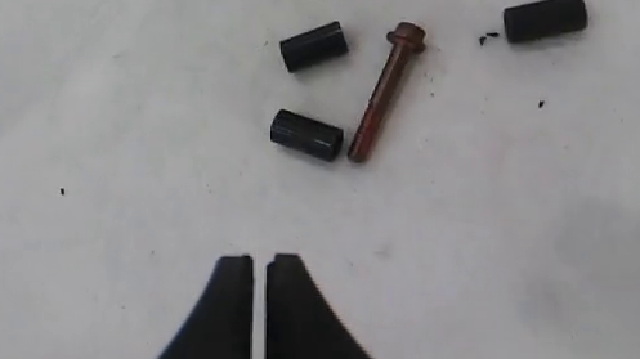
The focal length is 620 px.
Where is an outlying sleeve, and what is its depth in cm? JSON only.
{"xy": [545, 17], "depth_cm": 29.4}
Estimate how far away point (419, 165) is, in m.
0.30
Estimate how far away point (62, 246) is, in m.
0.35
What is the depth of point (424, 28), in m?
0.32
